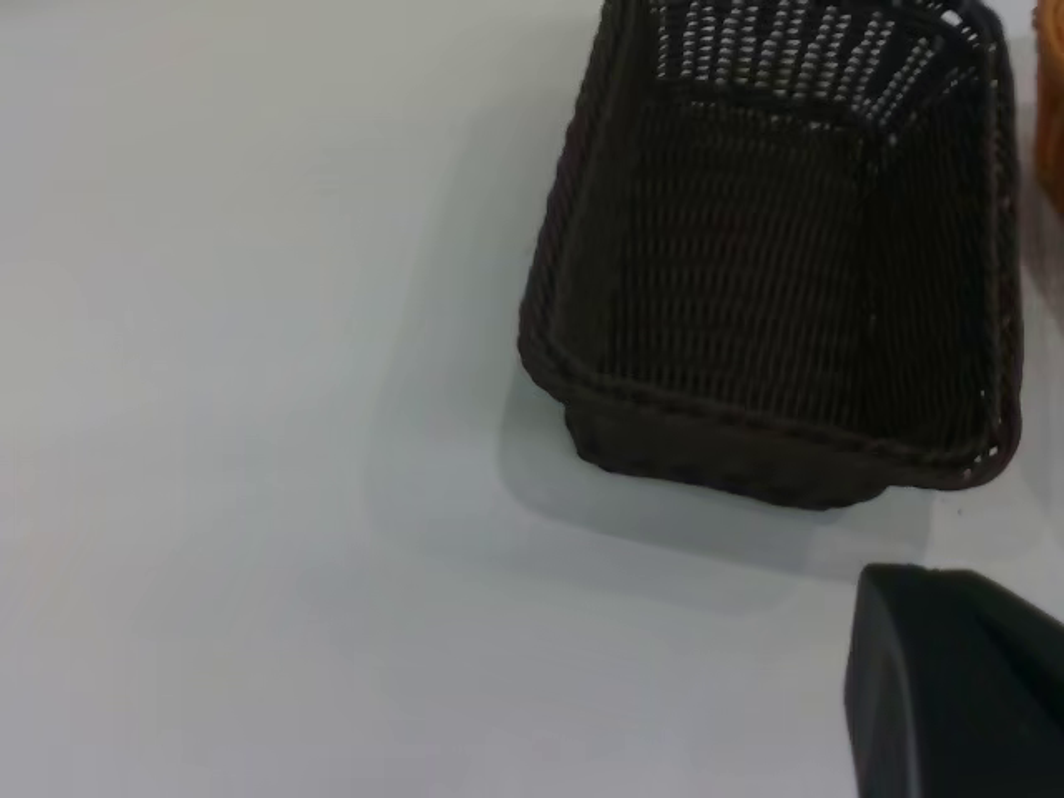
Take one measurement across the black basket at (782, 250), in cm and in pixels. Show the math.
True size ≈ 22.2 cm
Edges: (534, 254), (1018, 254)
Apparent size = 1018 - 534 = 484 px
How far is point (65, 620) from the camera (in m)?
0.468
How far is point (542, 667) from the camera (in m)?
0.461
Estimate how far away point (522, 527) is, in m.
0.496
